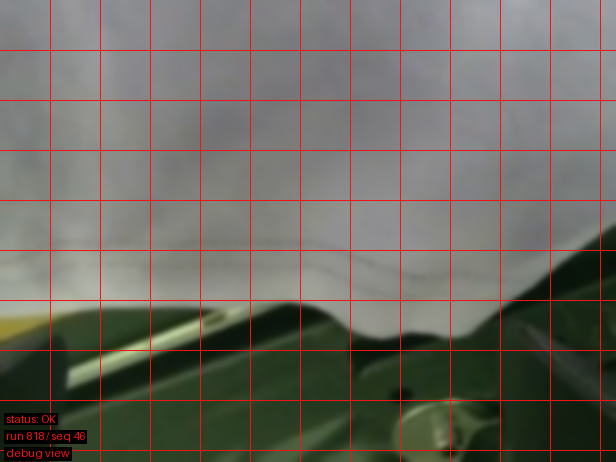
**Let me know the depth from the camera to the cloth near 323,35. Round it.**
0.14 m

